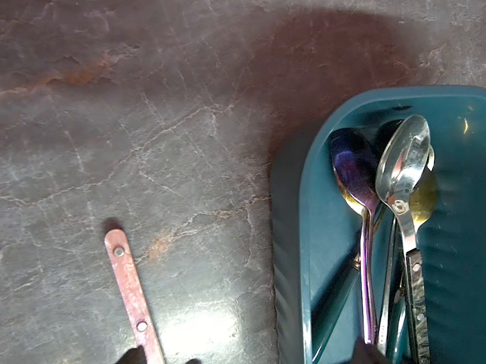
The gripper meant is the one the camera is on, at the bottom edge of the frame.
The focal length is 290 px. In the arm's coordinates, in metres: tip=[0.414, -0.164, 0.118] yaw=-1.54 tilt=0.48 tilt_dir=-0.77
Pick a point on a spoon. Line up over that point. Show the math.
Spoon: pixel (353, 154)
Going straight down, the gripper lands at: (195, 256)
Gap right in the picture ≈ 0.114 m
Gap up in the picture ≈ 0.063 m
Picture right, in the arm's axes = (cos(yaw), sin(yaw)) = (cos(-1.54), sin(-1.54)) = (0.031, -1.000)
Picture up, in the arm's axes = (-sin(yaw), cos(yaw)) = (1.000, 0.031)
Move = gap right · picture right + gap up · picture up = 0.114 · (0.031, -1.000) + 0.063 · (1.000, 0.031) = (0.067, -0.112) m
New position = tip + move = (0.414, -0.164) + (0.067, -0.112) = (0.481, -0.276) m
Length of the move = √(0.067² + (-0.112)²) = 0.131 m
Lined up already (within 0.02 m)? 0.131 ≥ 0.02, so no
